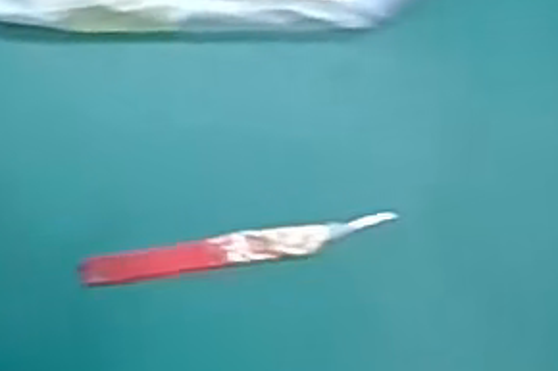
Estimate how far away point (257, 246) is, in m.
0.514
